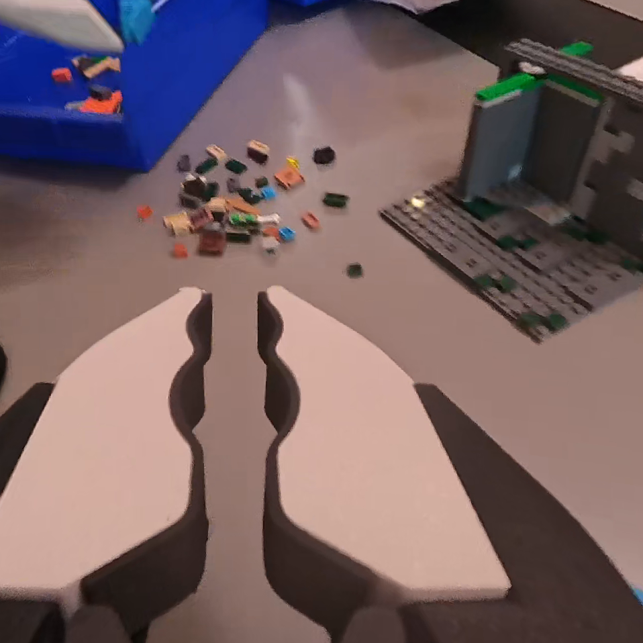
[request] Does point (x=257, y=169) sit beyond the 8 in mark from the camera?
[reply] yes
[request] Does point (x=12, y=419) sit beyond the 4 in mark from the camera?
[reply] no
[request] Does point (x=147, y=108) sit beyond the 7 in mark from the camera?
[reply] yes
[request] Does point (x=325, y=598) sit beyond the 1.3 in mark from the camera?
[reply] yes
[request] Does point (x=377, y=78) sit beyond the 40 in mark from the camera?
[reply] no
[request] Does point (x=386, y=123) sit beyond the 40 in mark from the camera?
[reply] no
